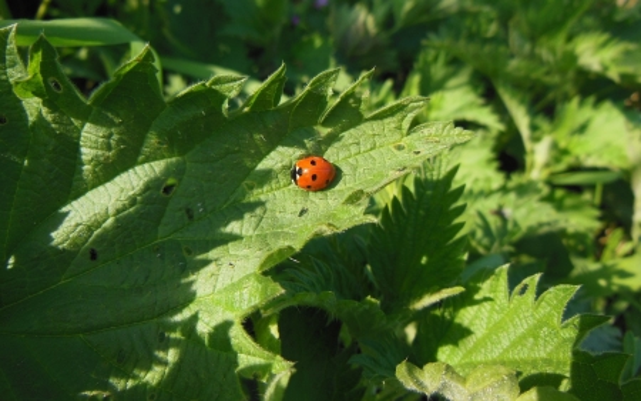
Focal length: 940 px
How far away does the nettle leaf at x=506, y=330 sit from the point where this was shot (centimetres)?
15.8 centimeters
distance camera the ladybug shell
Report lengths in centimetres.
15.4 centimeters
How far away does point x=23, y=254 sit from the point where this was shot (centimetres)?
15.1 centimeters
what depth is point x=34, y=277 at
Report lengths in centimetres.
15.2 centimeters
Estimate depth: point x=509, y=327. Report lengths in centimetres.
15.8 centimeters
